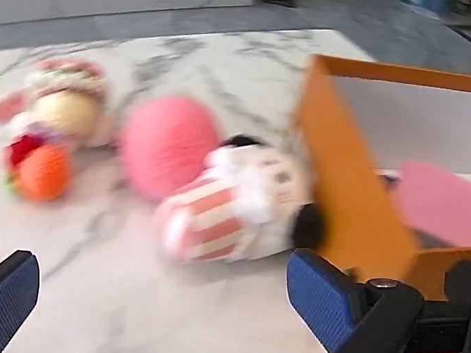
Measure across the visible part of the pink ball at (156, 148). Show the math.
Actual size ≈ 7.7 cm
Endpoints: (125, 169), (211, 113)
Size in the image = sqrt((211 - 125)^2 + (169 - 113)^2) = 103 px
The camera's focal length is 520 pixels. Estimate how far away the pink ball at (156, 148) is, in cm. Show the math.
Depth = focal length * actual size / size in the image = 520 * 7.7 / 103 = 38.9 cm
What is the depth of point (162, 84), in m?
0.551
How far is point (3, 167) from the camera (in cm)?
41.9
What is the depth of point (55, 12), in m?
1.573
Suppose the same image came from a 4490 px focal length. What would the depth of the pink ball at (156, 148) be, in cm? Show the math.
Depth = focal length * actual size / size in the image = 4490 * 7.7 / 103 = 335.7 cm
